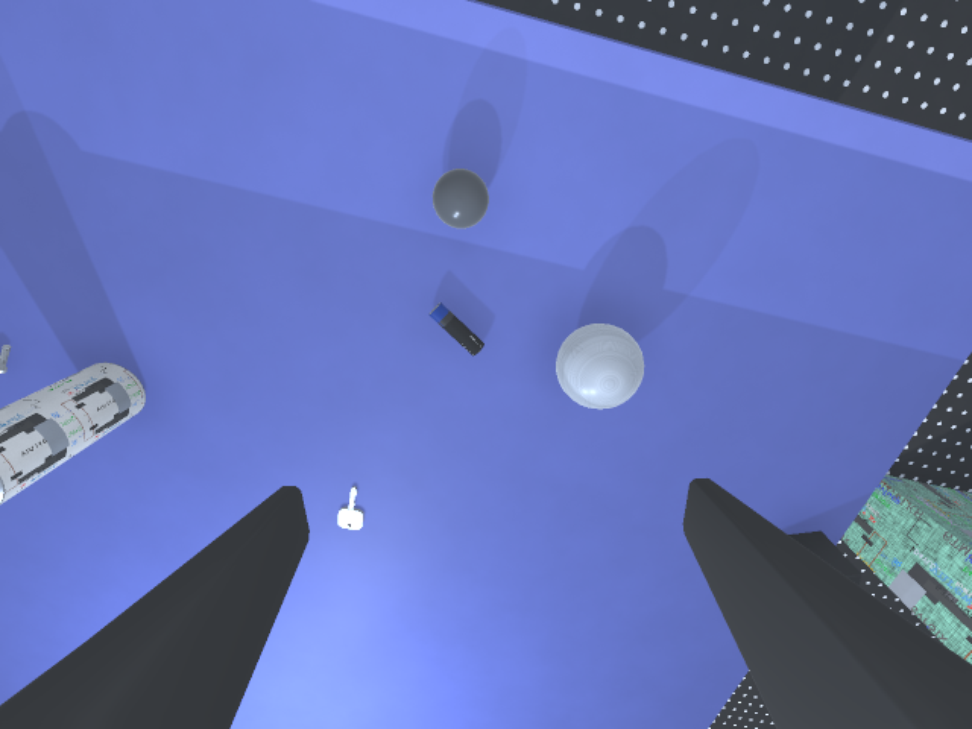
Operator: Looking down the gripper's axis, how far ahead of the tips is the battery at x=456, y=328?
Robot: 25.9 centimetres.
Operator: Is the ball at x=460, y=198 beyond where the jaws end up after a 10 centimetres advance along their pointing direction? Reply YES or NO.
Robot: YES.
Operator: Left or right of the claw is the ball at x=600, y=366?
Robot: Right.
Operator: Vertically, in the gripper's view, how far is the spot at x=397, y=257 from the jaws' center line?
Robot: Up: 2.1 centimetres.
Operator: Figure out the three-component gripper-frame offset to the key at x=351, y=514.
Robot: Left: 13.7 centimetres, down: 23.1 centimetres and forward: 27.5 centimetres.
